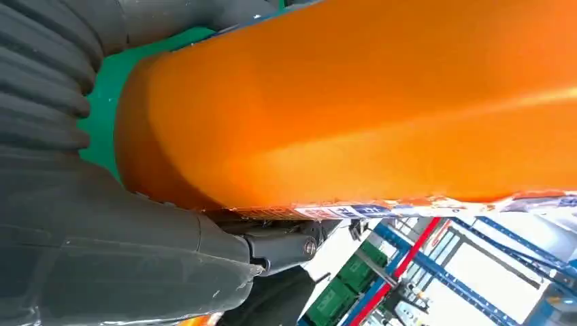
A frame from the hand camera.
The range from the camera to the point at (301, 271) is 0.7 m.
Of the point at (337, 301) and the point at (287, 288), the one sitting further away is the point at (337, 301).
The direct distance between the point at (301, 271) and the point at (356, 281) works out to 2.1 m.
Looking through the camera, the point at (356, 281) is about 2.5 m away.
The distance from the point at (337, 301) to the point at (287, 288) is 2.1 m.
